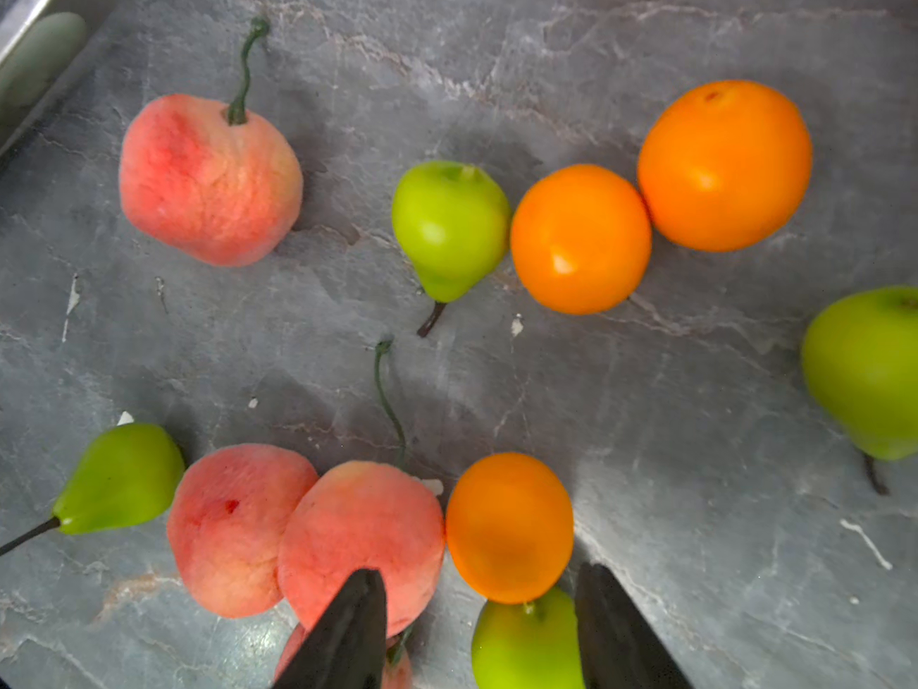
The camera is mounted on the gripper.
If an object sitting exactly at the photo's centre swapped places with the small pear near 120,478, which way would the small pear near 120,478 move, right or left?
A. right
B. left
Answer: A
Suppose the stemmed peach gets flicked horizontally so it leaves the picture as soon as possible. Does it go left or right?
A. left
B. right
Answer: A
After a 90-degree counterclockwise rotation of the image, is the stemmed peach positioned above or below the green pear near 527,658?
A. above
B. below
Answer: B
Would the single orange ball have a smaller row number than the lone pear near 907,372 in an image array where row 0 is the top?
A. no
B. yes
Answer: A
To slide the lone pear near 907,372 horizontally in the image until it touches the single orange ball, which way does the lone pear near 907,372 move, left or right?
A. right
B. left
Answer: B
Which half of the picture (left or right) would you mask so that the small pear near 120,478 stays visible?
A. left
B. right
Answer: B
